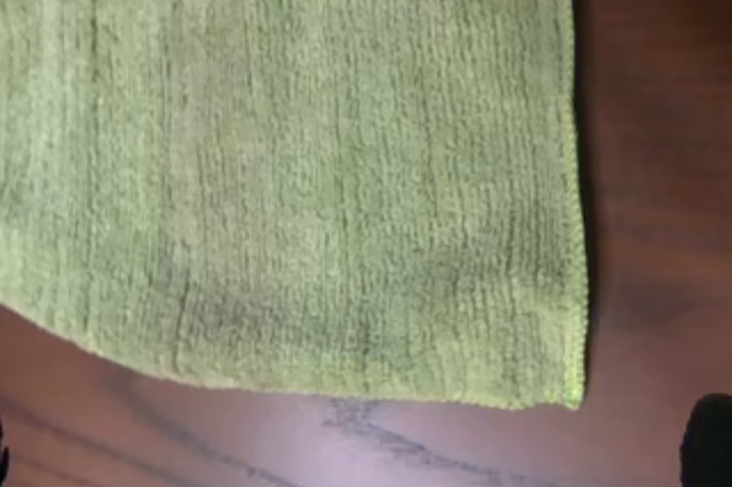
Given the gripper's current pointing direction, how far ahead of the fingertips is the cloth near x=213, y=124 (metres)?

0.172 metres forward.

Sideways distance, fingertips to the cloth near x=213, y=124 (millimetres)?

Around 44 millimetres to the left.

